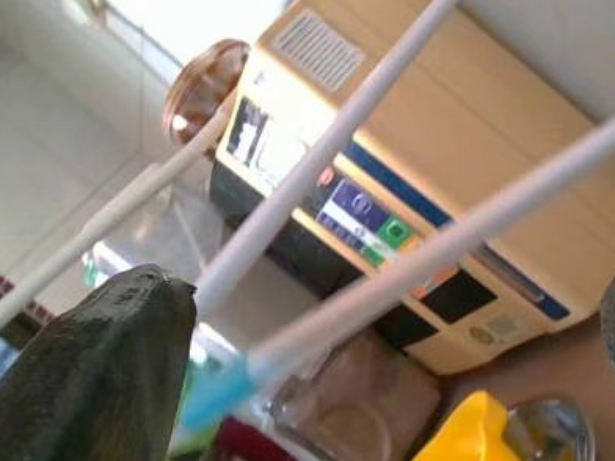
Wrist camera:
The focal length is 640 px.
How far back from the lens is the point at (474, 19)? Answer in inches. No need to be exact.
19 in
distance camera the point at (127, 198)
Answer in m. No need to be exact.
0.48 m
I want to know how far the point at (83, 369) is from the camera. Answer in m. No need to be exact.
0.07 m
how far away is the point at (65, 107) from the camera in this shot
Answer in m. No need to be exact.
1.09 m
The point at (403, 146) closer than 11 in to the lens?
no
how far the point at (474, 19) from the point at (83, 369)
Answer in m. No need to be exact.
0.47 m
